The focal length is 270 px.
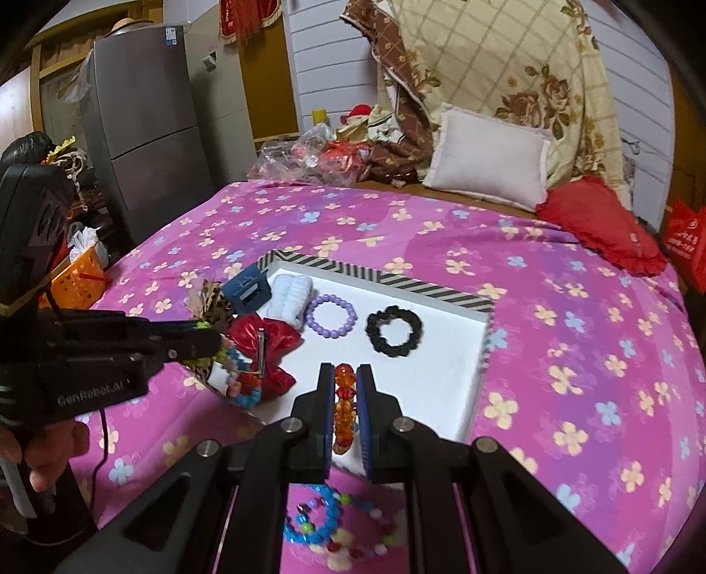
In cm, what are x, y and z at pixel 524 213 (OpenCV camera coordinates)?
(53.9, -25.8, 62.5)

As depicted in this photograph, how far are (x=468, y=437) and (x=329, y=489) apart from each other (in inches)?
4.60

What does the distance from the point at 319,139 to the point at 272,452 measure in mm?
1085

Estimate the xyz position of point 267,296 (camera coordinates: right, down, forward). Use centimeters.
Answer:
(-10.4, -0.7, 37.3)

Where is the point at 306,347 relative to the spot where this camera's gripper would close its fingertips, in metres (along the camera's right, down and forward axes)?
(-0.039, 0.015, 0.175)

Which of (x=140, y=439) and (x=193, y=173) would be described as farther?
(x=193, y=173)

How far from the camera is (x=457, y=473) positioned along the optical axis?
2.46 inches

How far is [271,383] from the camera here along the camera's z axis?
258 millimetres

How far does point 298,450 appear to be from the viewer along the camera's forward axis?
7.1cm

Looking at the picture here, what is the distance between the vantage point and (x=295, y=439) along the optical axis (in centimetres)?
7.3

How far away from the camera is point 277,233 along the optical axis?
55.1cm

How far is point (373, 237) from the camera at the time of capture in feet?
1.498

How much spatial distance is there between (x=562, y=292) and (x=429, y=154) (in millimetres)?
673

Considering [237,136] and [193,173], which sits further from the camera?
[237,136]

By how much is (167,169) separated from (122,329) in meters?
1.382

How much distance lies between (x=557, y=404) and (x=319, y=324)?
0.960 feet

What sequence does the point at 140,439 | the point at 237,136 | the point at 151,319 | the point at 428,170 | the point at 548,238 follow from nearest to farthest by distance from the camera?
the point at 140,439 < the point at 151,319 < the point at 548,238 < the point at 428,170 < the point at 237,136

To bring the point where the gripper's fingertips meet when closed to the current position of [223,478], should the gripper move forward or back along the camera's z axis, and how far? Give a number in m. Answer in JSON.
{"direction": "back", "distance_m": 0.068}

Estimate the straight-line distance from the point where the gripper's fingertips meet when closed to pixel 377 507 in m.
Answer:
0.132

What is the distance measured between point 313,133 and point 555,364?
107.5 cm

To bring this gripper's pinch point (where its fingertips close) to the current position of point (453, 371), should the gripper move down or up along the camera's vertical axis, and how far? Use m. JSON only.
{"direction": "down", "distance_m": 0.035}

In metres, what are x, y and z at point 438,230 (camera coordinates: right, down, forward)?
(0.189, -0.139, 0.486)

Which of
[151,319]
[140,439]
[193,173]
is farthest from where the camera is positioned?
[193,173]

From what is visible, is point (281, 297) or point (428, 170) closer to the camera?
point (281, 297)

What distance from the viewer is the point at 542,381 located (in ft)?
0.742

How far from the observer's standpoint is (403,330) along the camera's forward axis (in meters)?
0.307

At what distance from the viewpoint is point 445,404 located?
0.230 meters
